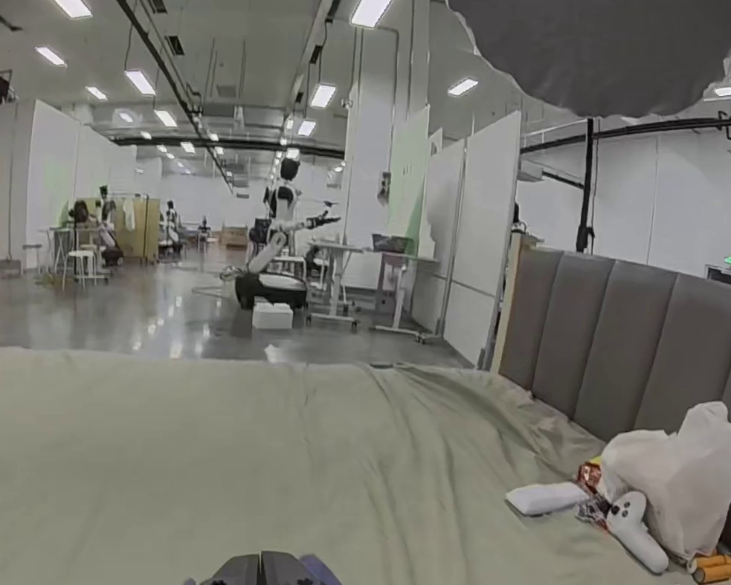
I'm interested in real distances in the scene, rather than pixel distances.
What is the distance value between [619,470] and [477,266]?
2590 mm

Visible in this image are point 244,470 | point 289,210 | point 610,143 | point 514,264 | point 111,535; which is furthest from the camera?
point 610,143

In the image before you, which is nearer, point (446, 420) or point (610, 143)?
point (446, 420)

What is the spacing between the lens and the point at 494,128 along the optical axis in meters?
2.882

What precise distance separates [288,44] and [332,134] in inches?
70.49

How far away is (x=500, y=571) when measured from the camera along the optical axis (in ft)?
1.208

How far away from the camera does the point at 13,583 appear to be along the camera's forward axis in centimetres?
20.7

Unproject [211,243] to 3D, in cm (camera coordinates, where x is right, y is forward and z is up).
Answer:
(-252.8, 676.2, 88.1)

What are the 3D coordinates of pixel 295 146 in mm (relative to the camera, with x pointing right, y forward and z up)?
(-1117, 7144, 2575)

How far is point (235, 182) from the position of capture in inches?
272.91

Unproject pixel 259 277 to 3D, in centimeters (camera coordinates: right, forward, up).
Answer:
(-99.1, 391.0, 15.3)

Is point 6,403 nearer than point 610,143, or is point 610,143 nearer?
point 6,403

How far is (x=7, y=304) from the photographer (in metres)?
3.318

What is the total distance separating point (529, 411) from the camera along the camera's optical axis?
83.9 centimetres

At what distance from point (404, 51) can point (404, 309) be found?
4072 mm

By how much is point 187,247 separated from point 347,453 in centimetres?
681.4

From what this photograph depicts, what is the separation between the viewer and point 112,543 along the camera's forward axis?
0.988 feet

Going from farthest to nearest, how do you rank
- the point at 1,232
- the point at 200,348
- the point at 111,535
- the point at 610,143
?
the point at 610,143, the point at 1,232, the point at 200,348, the point at 111,535

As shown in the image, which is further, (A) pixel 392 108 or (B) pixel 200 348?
(A) pixel 392 108

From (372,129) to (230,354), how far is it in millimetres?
4376

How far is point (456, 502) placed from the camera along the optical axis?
1.609 feet

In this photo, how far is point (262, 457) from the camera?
0.530 metres

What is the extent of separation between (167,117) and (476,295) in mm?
6543
